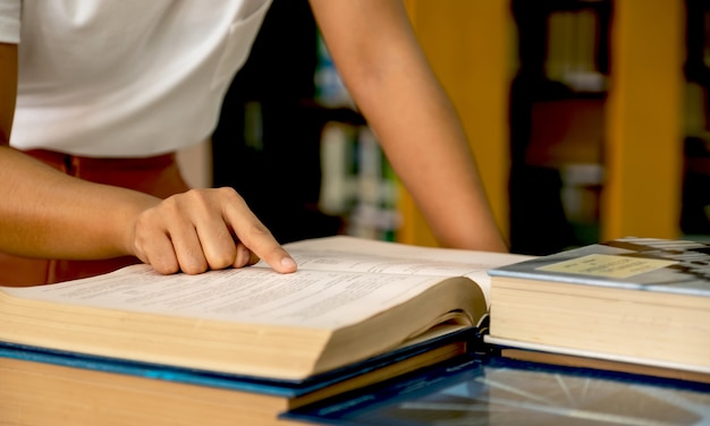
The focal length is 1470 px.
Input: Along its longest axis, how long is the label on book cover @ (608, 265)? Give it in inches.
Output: Estimated 4.3in.
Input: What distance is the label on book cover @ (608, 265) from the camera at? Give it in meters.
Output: The label on book cover @ (608, 265) sits about 1.168m away.
